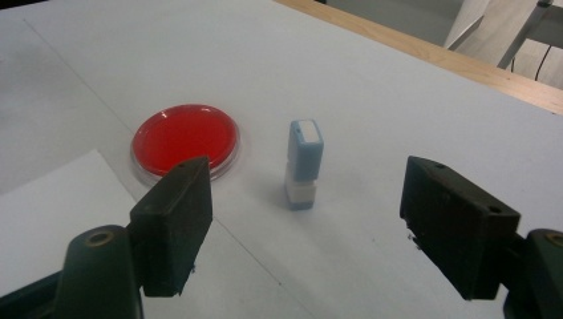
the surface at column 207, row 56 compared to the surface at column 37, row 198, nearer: the surface at column 37, row 198
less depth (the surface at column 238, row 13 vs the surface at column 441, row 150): the surface at column 441, row 150
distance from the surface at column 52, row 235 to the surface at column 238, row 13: 35 centimetres
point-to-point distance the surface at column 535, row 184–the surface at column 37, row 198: 36 centimetres
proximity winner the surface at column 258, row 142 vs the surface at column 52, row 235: the surface at column 52, row 235
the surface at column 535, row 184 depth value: 21 centimetres
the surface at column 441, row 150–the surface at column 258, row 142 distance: 15 centimetres
